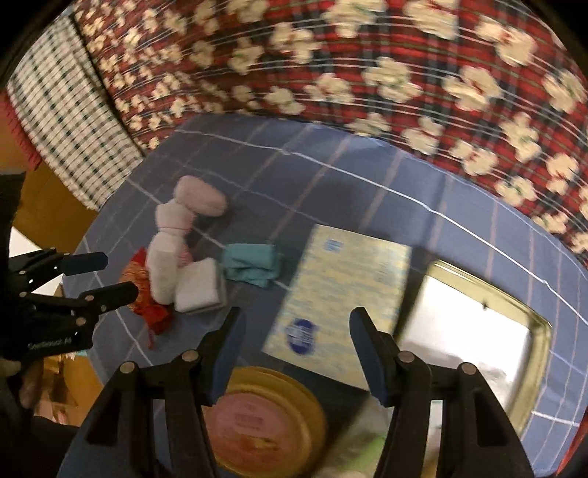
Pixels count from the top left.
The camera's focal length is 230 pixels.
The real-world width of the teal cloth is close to 4.4 cm.
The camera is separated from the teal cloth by 24.5 cm.
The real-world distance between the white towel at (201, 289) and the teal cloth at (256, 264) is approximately 6.7 cm.
